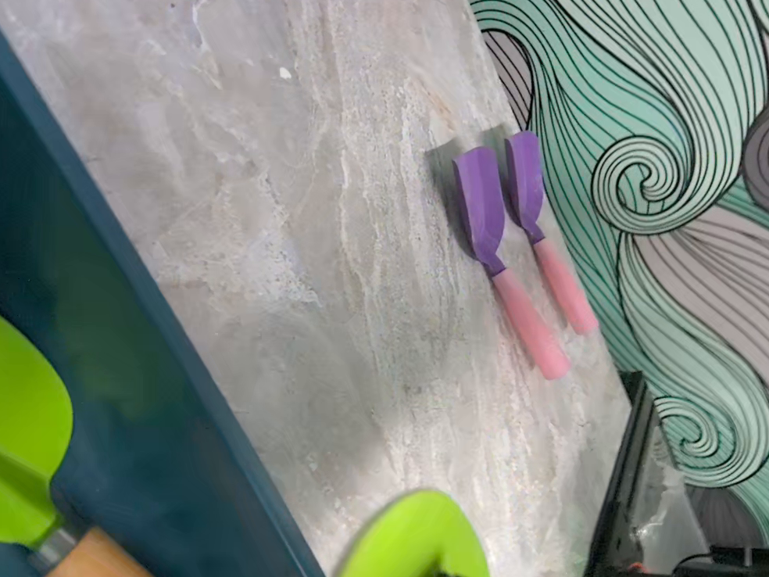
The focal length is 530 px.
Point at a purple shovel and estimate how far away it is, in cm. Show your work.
Location: (473, 163)
Endpoints: (465, 152), (545, 377)
Size in pixels = √((545 − 465)² + (377 − 152)²) = 239 px
Actual size ≈ 19.5 cm
Distance = focal length × actual size ÷ size in pixels = 530 × 19.5 ÷ 239 = 43.2 cm
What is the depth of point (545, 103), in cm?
62.7
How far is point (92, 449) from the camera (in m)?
0.199
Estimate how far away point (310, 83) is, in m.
0.342
